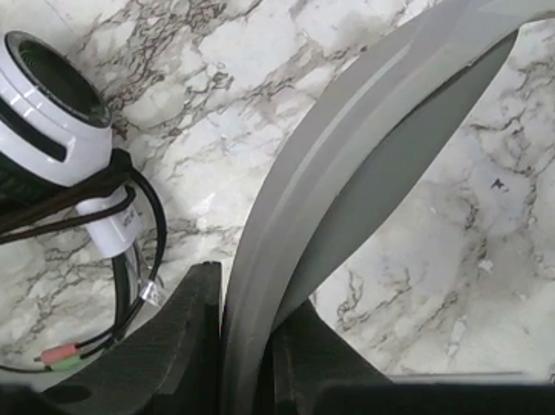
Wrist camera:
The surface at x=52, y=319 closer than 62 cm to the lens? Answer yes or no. yes
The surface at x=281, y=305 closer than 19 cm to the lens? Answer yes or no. yes
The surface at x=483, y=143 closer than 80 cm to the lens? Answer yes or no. yes
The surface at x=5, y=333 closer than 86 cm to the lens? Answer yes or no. yes
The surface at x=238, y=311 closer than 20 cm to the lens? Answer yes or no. yes
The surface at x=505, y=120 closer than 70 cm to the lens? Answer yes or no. yes
